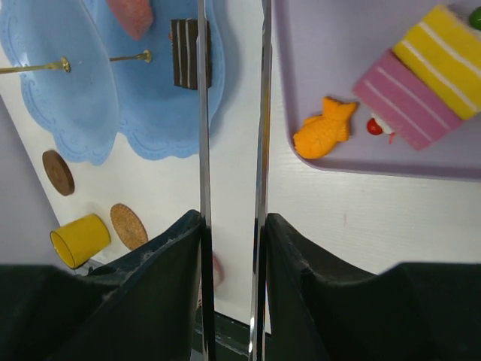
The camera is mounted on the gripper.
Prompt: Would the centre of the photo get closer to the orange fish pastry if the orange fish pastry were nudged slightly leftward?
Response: yes

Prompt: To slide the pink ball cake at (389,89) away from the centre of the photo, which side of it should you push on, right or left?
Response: left

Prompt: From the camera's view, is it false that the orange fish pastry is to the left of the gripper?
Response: yes

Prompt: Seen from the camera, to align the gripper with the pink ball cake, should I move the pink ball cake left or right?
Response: left

